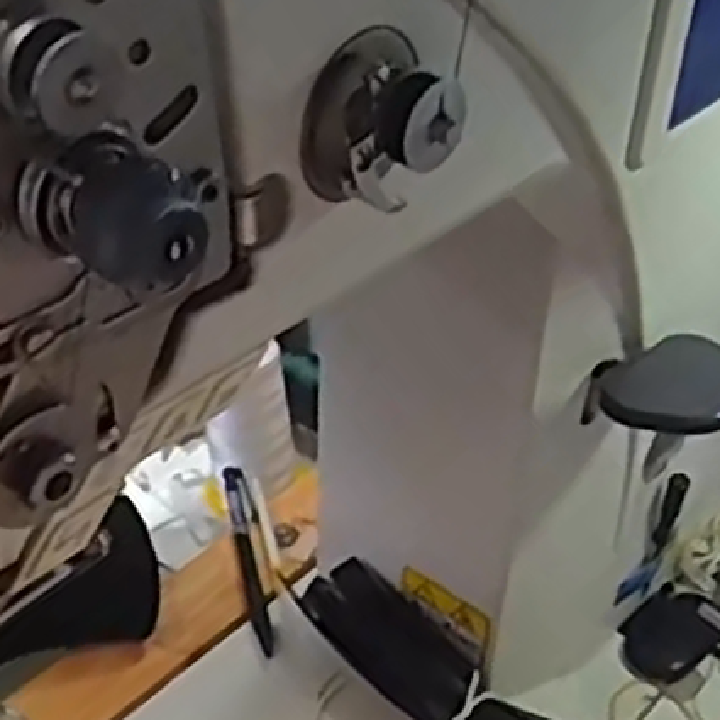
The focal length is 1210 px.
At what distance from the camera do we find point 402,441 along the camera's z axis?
1.698 feet

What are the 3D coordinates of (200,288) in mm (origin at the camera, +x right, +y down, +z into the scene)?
(-34, -15, 260)

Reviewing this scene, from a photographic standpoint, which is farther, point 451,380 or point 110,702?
point 110,702

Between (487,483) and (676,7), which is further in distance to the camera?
(487,483)

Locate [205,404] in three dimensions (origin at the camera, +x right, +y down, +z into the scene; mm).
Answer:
(-38, 11, 304)

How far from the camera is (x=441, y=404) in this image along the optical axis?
0.492 meters

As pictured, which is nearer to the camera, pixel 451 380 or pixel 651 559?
pixel 451 380

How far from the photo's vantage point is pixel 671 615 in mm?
596

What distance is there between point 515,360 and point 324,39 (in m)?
0.214

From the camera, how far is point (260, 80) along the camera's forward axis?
9.72 inches

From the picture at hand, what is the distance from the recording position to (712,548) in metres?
0.638

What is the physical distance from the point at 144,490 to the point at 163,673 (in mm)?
164

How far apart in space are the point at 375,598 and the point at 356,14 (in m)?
0.353

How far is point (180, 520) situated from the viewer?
699mm

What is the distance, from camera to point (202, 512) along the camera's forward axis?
0.703m

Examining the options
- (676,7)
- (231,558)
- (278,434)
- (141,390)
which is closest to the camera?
(141,390)

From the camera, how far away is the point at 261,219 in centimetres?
26.6

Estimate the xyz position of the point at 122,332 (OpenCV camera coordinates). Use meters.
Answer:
(-0.048, -0.005, 0.247)

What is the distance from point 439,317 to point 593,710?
22.1 centimetres

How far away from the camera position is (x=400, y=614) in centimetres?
55.5

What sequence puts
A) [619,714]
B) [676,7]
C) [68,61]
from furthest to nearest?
[619,714] > [676,7] > [68,61]

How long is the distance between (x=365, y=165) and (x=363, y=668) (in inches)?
13.62

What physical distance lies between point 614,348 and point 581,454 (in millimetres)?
54
